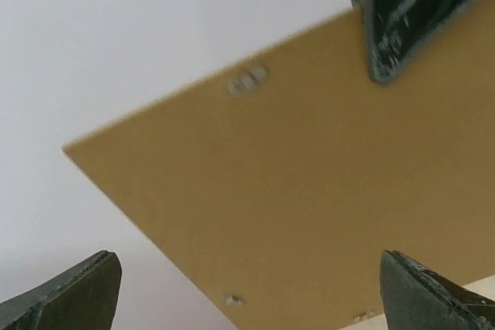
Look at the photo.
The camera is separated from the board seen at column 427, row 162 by 0.289 meters.
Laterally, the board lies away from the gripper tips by 0.113 meters to the right.
